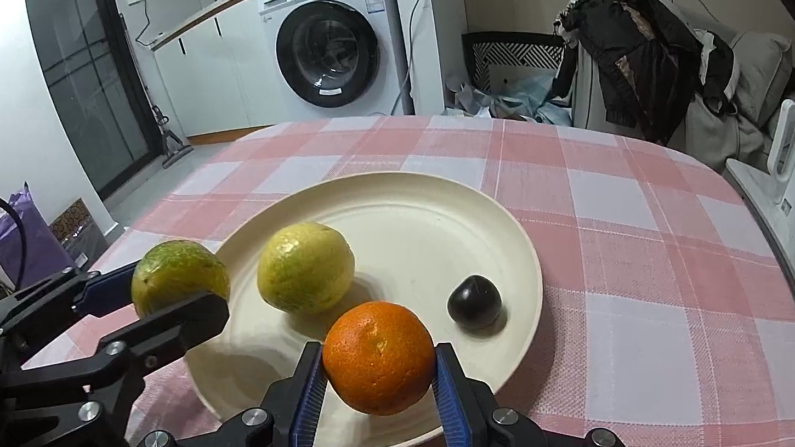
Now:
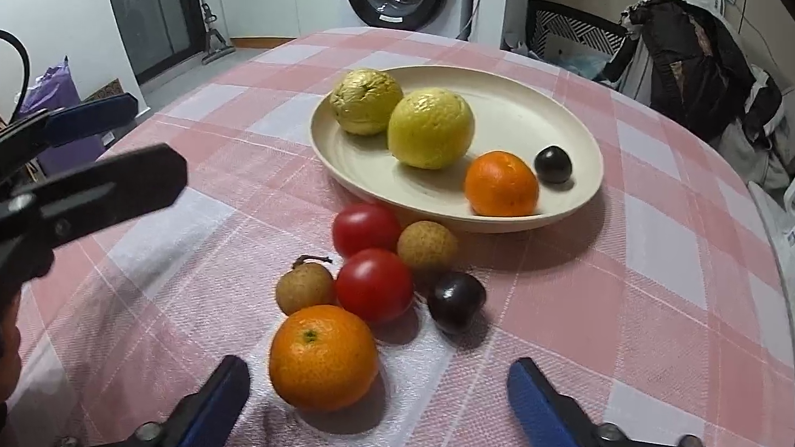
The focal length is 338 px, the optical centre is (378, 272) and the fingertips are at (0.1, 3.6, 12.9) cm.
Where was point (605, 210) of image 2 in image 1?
[557, 334]
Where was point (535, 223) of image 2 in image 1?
[428, 439]
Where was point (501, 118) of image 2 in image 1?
[420, 228]
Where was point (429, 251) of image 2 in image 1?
out of view
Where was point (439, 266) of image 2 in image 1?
out of view
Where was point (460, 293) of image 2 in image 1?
out of view
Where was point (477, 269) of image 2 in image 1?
out of view
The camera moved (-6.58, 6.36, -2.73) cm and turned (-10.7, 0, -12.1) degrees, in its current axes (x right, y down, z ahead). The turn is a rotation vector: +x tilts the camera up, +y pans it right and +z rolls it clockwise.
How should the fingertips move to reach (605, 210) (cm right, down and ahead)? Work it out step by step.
In image 1: (557, 334)
Lens distortion: too large to triangulate
Estimated depth ≈ 18.5 cm
Right of the camera ≈ 15.1 cm
Down from the camera ≈ -4.1 cm
From the fingertips = (right, down, depth) - fingertips = (15.1, -4.1, 18.5) - (0.1, 3.6, 12.9) = (15.0, -7.7, 5.6) cm
Between the fingers? no
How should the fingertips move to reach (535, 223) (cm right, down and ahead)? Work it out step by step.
In image 1: (428, 439)
Lens distortion: too large to triangulate
Estimated depth ≈ 14.8 cm
Right of the camera ≈ 7.5 cm
Down from the camera ≈ -2.3 cm
From the fingertips = (right, down, depth) - fingertips = (7.5, -2.3, 14.8) - (0.1, 3.6, 12.9) = (7.4, -5.9, 1.9) cm
Between the fingers? no
